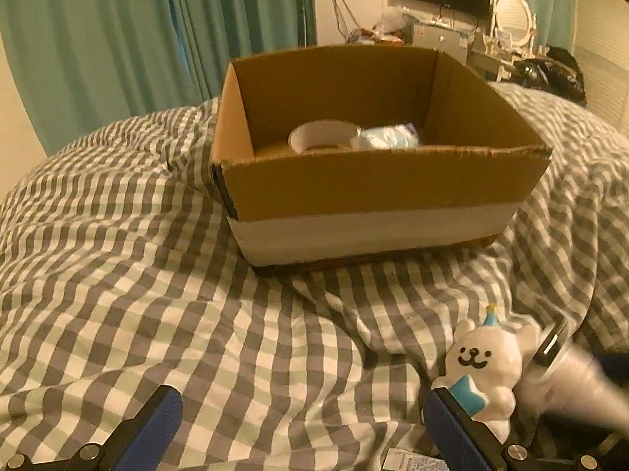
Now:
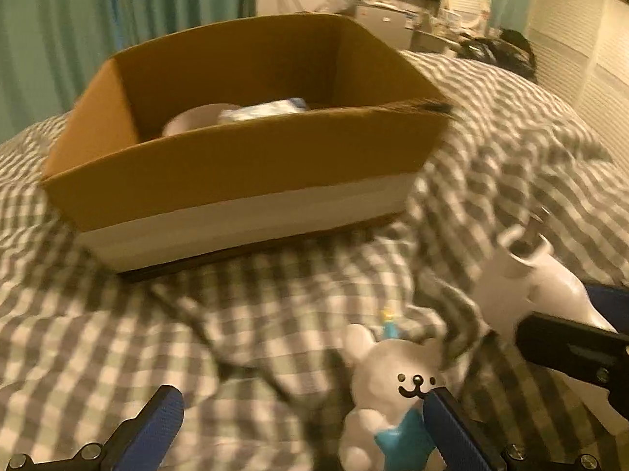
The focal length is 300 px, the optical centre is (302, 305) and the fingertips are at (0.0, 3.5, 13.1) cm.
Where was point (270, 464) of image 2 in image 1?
[418, 441]
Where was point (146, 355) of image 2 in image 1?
[297, 344]
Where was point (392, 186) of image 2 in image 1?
[497, 213]
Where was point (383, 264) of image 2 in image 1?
[490, 277]
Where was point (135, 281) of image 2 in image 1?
[266, 276]
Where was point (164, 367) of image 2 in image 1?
[319, 355]
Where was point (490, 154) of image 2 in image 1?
[566, 186]
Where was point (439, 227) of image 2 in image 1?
[530, 248]
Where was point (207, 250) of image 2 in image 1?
[345, 253]
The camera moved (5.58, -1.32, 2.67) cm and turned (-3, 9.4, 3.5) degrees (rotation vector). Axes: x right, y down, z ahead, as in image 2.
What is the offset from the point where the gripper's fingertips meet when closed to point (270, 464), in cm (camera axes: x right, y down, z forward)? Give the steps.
In image 1: (418, 441)
Lens distortion: too large to triangulate
Estimated depth ≈ 12.1 cm
Right of the camera ≈ -1.4 cm
Down from the camera ≈ 7.2 cm
From the fingertips = (right, down, depth) - fingertips = (-1.4, 7.2, 12.1) - (0.0, 3.5, 13.1) = (-1.4, 3.7, -1.0) cm
Between the fingers? no
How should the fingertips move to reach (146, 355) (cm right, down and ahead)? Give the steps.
In image 1: (297, 344)
Lens distortion: too large to triangulate
Estimated depth ≈ 14.9 cm
Right of the camera ≈ -8.7 cm
Down from the camera ≈ 2.8 cm
From the fingertips = (right, down, depth) - fingertips = (-8.7, 2.8, 14.9) - (0.0, 3.5, 13.1) = (-8.7, -0.7, 1.8) cm
Between the fingers? no
